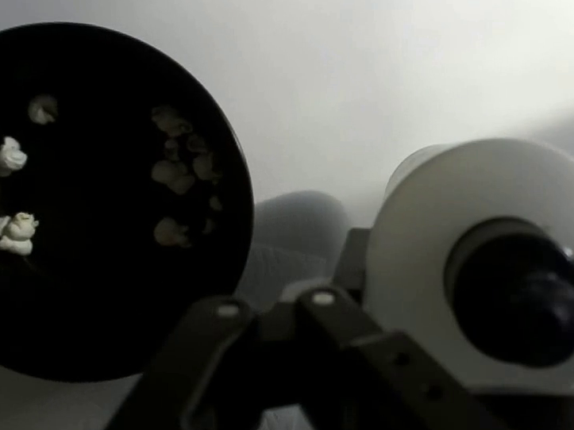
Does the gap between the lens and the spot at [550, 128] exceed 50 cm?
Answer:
No
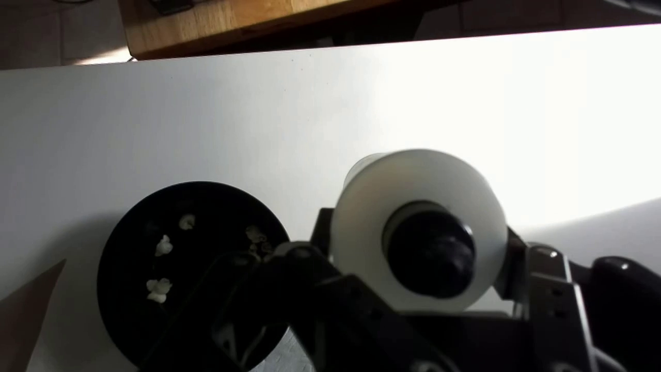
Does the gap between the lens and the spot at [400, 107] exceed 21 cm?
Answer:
Yes
